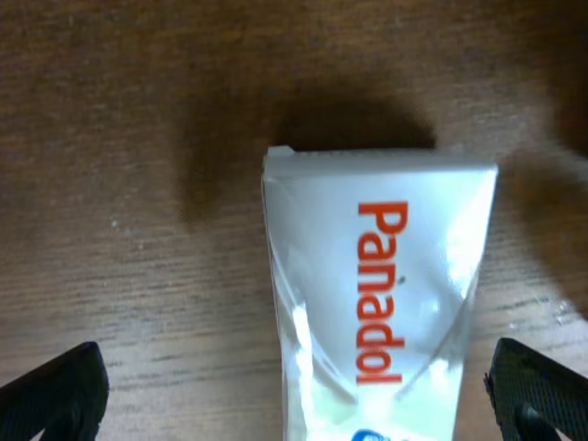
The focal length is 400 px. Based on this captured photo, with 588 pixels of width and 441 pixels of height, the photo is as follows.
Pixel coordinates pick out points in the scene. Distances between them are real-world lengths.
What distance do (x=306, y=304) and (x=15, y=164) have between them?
89 millimetres

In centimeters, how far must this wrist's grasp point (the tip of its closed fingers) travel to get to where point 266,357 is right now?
4.4

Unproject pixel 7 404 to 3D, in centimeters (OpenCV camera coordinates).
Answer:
(-4.7, 3.1, 6.6)

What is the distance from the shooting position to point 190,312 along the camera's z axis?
12.9cm

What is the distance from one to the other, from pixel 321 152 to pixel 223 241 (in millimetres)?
40

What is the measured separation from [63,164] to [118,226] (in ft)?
0.072

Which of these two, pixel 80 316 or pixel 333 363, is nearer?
pixel 333 363

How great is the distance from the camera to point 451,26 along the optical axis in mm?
96

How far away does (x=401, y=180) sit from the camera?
0.084m

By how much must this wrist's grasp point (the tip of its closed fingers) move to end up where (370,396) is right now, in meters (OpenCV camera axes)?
(0.019, 0.012, 0.007)

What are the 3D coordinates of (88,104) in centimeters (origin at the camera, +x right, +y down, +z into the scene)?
(-5.3, -3.0, 10.4)

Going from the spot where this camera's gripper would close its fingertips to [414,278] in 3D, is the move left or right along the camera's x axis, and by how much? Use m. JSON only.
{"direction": "right", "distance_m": 0.027}

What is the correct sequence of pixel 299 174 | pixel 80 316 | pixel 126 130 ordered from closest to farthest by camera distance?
pixel 299 174 < pixel 126 130 < pixel 80 316

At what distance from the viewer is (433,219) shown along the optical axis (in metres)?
0.087

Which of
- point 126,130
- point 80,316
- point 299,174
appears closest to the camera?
point 299,174

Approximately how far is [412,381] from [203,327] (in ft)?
0.222

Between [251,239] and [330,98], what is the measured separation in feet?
0.151

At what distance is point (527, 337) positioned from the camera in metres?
0.132

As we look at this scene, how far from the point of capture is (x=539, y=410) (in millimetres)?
75

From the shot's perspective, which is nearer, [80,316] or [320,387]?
[320,387]

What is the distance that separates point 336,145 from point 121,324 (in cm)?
9.0

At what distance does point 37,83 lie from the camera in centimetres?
10.2

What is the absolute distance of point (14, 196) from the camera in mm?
114

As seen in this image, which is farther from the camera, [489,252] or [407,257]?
[489,252]

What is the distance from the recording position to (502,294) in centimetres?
12.6

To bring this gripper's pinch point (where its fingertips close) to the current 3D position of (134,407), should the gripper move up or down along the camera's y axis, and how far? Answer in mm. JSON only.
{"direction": "down", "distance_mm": 35}

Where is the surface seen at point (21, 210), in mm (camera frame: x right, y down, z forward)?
(-79, -3, 116)
